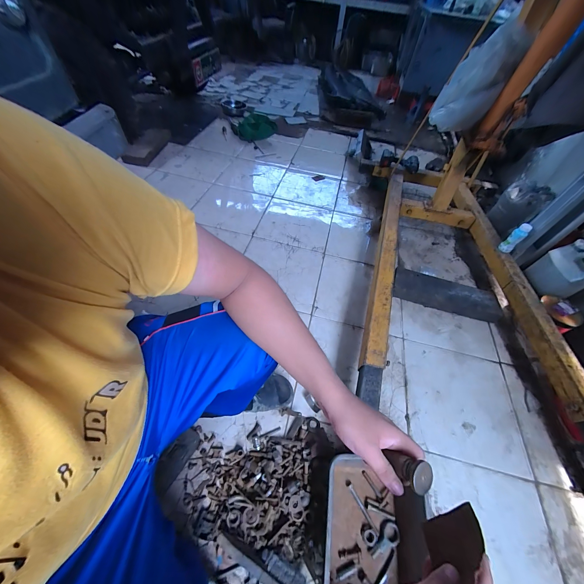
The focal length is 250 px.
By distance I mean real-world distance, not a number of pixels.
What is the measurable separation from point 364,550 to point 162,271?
853mm

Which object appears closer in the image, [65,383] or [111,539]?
[65,383]

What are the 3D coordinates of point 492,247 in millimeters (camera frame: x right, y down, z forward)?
(969, -215, 1191)

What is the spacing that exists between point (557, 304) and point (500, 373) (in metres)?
0.355

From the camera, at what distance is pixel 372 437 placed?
320 millimetres

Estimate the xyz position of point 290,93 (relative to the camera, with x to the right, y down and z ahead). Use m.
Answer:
(-0.011, -1.683, 2.083)

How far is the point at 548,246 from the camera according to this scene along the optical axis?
1068mm

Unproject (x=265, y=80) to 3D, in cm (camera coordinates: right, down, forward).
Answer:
(-23.2, -186.0, 216.6)

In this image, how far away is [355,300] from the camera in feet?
3.813

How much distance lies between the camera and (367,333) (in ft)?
2.863

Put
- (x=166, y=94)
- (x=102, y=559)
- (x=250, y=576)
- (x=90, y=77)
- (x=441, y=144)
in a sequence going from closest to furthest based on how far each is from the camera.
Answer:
1. (x=102, y=559)
2. (x=250, y=576)
3. (x=90, y=77)
4. (x=166, y=94)
5. (x=441, y=144)

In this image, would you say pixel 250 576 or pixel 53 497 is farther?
pixel 250 576

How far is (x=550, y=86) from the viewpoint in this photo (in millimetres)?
645

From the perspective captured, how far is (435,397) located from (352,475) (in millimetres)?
417

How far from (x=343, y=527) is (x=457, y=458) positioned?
41.8 cm

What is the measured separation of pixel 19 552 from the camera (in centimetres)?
19.0

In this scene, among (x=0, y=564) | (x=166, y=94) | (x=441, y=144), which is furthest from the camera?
(x=441, y=144)

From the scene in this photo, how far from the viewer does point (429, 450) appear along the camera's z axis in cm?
79.0

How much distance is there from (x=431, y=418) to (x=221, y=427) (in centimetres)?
71.8

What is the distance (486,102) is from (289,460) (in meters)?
1.472

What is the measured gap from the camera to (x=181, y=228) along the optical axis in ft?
0.857

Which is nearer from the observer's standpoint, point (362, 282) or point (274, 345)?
point (274, 345)

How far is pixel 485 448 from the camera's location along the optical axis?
2.635 feet
